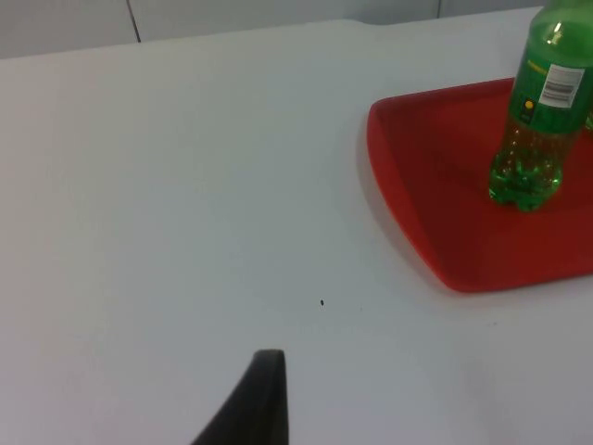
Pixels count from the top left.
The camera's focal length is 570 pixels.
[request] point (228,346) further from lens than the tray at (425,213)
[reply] No.
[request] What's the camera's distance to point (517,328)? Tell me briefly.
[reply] Looks like 44.6 centimetres.
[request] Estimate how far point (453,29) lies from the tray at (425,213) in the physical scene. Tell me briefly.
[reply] roughly 33.6 centimetres
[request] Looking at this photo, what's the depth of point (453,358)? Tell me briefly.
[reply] 43.1 centimetres.
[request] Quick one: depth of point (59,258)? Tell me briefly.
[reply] Roughly 50.9 centimetres from the viewpoint.
